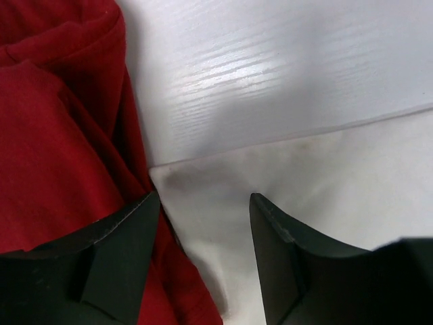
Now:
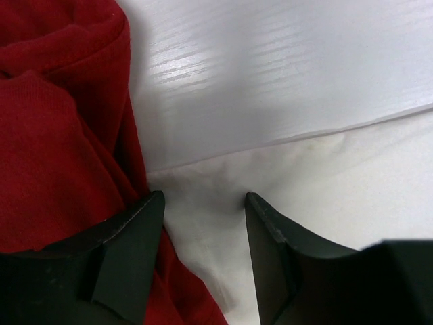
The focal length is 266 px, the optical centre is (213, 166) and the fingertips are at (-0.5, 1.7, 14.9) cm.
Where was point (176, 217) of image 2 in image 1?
[178, 211]
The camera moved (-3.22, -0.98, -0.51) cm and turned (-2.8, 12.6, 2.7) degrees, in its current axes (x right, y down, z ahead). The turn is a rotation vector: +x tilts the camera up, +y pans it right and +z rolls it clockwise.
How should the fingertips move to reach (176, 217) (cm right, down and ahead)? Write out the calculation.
Same point in image 1: (178, 211)
Lens distortion: small
Without the rotation = (178, 211) rotated by (2.8, -12.6, -2.7) degrees = (118, 203)
Parallax in x = 118 − 176 = -58 px
Pixels from centre = 118 − 213 = -95 px
Depth = (focal length × move right − pixels from centre × move ahead) ÷ parallax = (266 × (-3.22) − (-95) × (-0.51)) ÷ (-58) = (-856.52 − 48.45) ÷ (-58) = -904.97 ÷ (-58) = 15.6 cm
Right of the camera = (x − centre x) × depth ÷ focal length = (176 − 213) × 15.6 ÷ 266 = -2.2 cm
Down from the camera = (y − centre y) × depth ÷ focal length = (217 − 166) × 15.6 ÷ 266 = 3.0 cm
Offset = (right, down, depth) − fingertips = (-2.2, 3.0, 15.6) − (-0.5, 1.7, 14.9) = (-1.7, 1.3, 0.7) cm
Between the fingers? maybe
